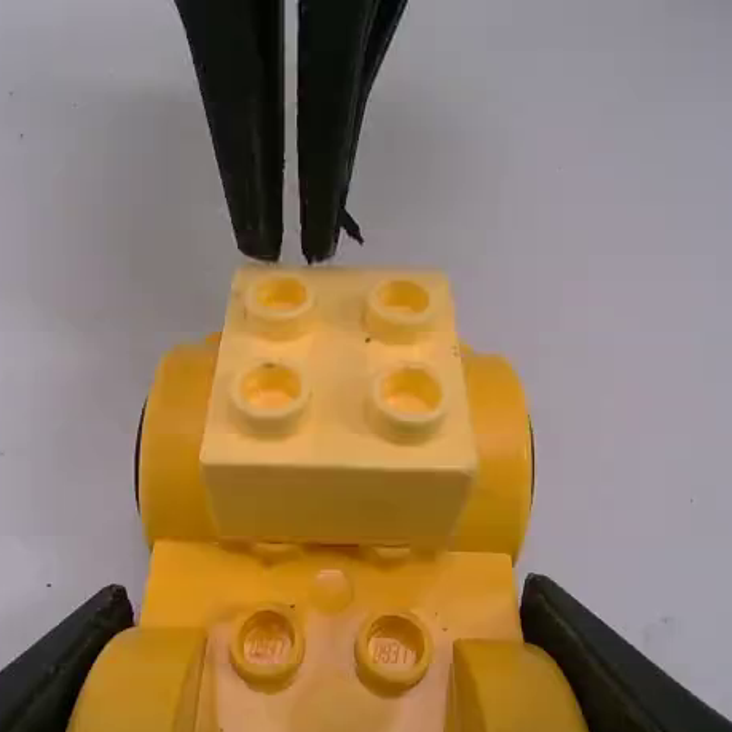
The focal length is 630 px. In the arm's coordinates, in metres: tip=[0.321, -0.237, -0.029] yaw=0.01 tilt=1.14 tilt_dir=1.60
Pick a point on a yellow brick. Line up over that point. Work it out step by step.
Yellow brick: at (337, 442)
Spot straight below the gripper: (324, 614)
Gap right in the image ≈ 0.003 m
Gap up in the image ≈ 0.007 m
Image right, in the arm's axes = (cos(yaw), sin(yaw)) = (cos(0.01), sin(0.01)) = (1.000, 0.010)
Image up, in the arm's axes = (-sin(yaw), cos(yaw)) = (-0.010, 1.000)
Move = gap right × image right + gap up × image up = 0.003 × (1.000, 0.010) + 0.007 × (-0.010, 1.000) = (0.003, 0.007) m
New position = tip + move = (0.321, -0.237) + (0.003, 0.007) = (0.324, -0.230) m
Length of the move = √(0.003² + 0.007²) = 0.008 m
Lined up before moving (within 0.02 m)? 0.008 < 0.02, so yes
